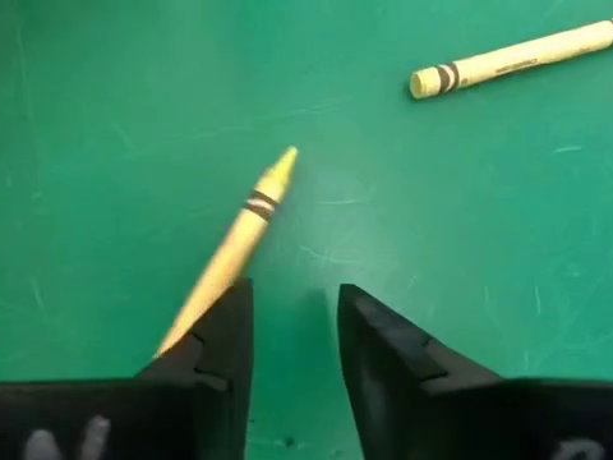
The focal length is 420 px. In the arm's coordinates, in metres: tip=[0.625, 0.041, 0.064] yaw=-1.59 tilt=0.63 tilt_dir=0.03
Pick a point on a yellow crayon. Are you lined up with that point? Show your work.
Yellow crayon: pixel (234, 243)
Going straight down, the gripper lands at: (295, 309)
Gap right in the picture: about -0.018 m
Gap up in the picture: about 0.019 m
Picture right, in the arm's axes = (cos(yaw), sin(yaw)) = (cos(-1.59), sin(-1.59)) = (-0.019, -1.000)
Picture up, in the arm's axes = (-sin(yaw), cos(yaw)) = (1.000, -0.019)
Move = gap right * picture right + gap up * picture up = -0.018 * (-0.019, -1.000) + 0.019 * (1.000, -0.019) = (0.019, 0.018) m
New position = tip + move = (0.625, 0.041) + (0.019, 0.018) = (0.644, 0.059) m
Length of the move = sqrt(0.019^2 + 0.018^2) = 0.026 m
Lined up (within 0.02 m)? 0.026 >= 0.02, so no
